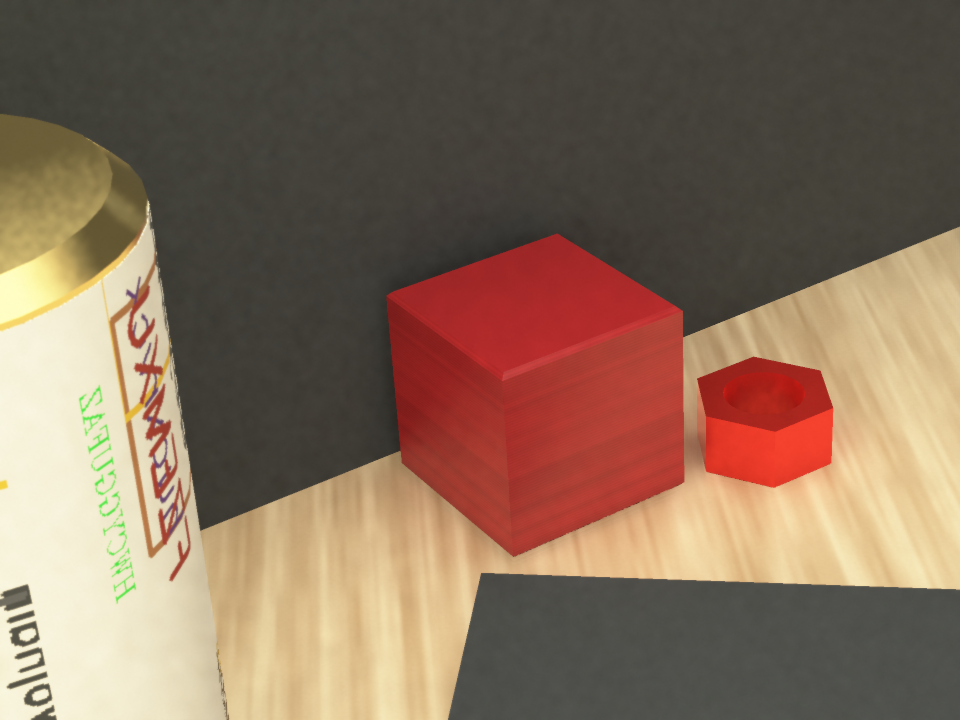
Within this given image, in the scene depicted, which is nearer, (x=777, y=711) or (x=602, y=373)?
(x=777, y=711)

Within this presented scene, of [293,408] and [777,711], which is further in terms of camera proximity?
[293,408]

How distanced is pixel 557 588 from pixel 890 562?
64 mm

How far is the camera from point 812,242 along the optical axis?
1.565 feet

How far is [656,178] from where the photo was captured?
44.1 centimetres

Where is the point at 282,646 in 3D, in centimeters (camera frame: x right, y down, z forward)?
(-3.6, 5.3, 37.7)

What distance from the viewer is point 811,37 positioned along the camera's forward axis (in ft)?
1.477

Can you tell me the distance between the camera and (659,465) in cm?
40.7

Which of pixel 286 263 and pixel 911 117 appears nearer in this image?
pixel 286 263

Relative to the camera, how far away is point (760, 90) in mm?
448

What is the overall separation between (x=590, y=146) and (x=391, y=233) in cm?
4.9

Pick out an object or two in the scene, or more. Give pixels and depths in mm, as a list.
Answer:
- nut (764, 421): 408 mm

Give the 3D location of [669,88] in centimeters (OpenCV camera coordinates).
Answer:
(4.0, -5.7, 43.3)

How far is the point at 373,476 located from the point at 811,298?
12.0cm

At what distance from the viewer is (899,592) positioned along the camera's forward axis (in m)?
0.375

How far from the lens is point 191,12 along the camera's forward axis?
14.27 inches

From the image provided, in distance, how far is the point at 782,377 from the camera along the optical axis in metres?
0.423

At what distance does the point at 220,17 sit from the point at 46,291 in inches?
5.16
